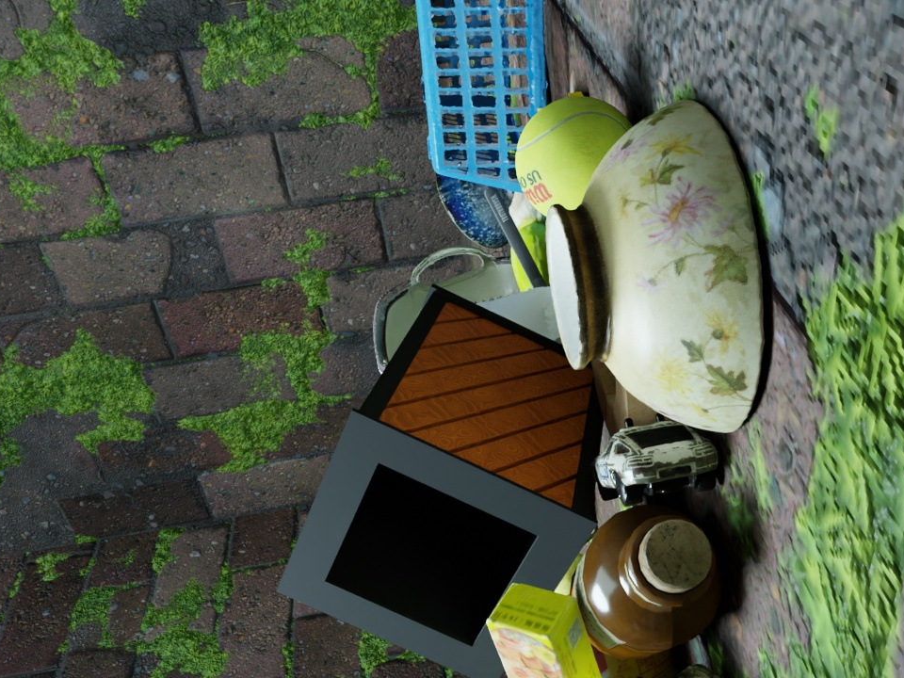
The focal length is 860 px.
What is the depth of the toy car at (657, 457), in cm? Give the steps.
Edges: (595, 463), (719, 463)
True span ≈ 6.2 cm
Span in the image = 719 − 595 = 124 px
Distance from the camera = focal length × true span / span in the image = 860 × 6.2 / 124 = 43.0 cm
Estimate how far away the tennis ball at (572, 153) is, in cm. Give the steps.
Edges: (605, 101), (535, 209)
True span ≈ 6.6 cm
Span in the image = √((605 − 535)² + (209 − 101)²) = 129 px
Distance from the camera = focal length × true span / span in the image = 860 × 6.6 / 129 = 44.0 cm
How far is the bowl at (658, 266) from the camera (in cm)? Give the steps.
Edges: (679, 100), (712, 431)
True span ≈ 14.3 cm
Span in the image = √((712 − 679)² + (431 − 100)²) = 333 px
Distance from the camera = focal length × true span / span in the image = 860 × 14.3 / 333 = 36.9 cm
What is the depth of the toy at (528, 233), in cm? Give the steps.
Edges: (522, 192), (528, 290)
True span ≈ 8.7 cm
Span in the image = √((528 − 522)² + (290 − 192)²) = 98 px
Distance from the camera = focal length × true span / span in the image = 860 × 8.7 / 98 = 76.3 cm
